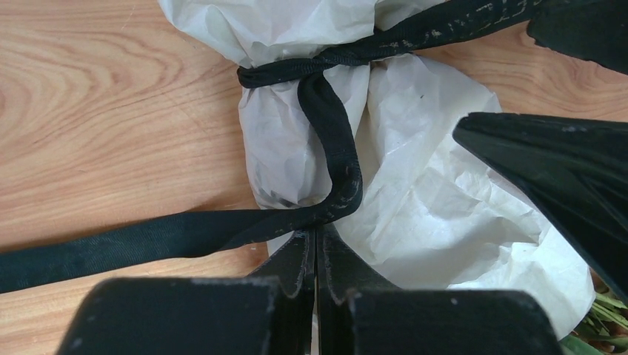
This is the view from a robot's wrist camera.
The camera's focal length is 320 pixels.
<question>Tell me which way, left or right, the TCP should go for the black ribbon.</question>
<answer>left</answer>
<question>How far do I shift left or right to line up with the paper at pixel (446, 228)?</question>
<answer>right 0.058m</answer>
